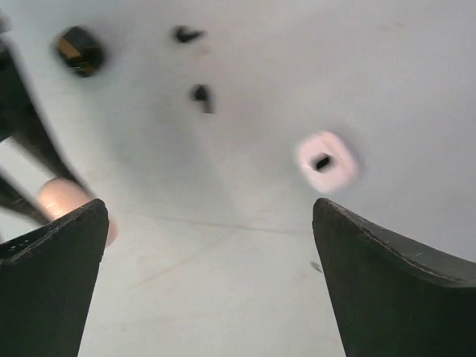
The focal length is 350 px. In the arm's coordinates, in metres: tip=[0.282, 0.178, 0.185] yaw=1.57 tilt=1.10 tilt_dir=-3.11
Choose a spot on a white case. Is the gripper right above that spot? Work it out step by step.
White case: at (325, 161)
Going straight down, the gripper lands at: (221, 224)
Error right in the image ≈ 0.094 m
Error up in the image ≈ 0.054 m
Image right, in the arm's axes = (cos(yaw), sin(yaw)) = (cos(1.57), sin(1.57)) = (0.001, 1.000)
Image up, in the arm's axes = (-sin(yaw), cos(yaw)) = (-1.000, 0.001)
Move = error right × image right + error up × image up = 0.094 × (0.001, 1.000) + 0.054 × (-1.000, 0.001) = (-0.054, 0.094) m
Target = tip + move = (0.282, 0.178) + (-0.054, 0.094) = (0.228, 0.272) m
Distance to move = √((-0.054)² + 0.094²) = 0.108 m
Lined up (within 0.02 m)? 0.108 ≥ 0.02, so no
